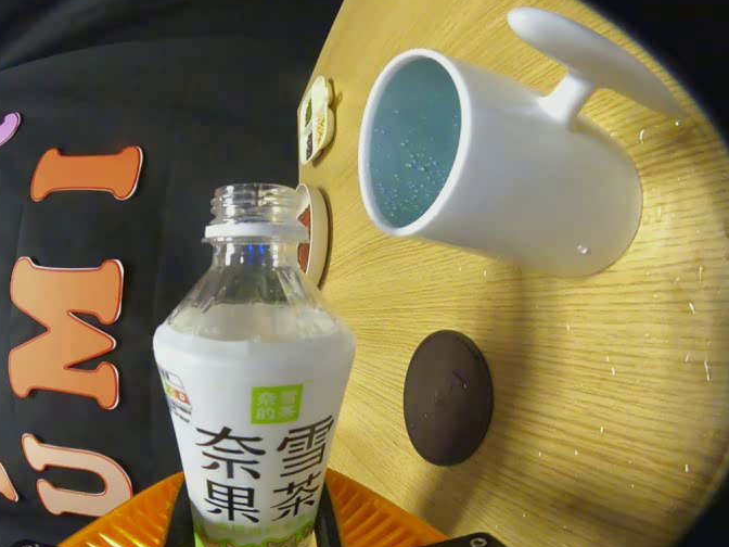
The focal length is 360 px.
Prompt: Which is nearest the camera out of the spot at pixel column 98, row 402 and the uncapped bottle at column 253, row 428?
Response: the uncapped bottle at column 253, row 428

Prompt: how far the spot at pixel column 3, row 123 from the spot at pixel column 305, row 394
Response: 113 centimeters

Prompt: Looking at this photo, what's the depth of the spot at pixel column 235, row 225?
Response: 9 centimeters

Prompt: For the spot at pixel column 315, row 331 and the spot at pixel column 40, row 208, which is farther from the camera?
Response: the spot at pixel column 40, row 208

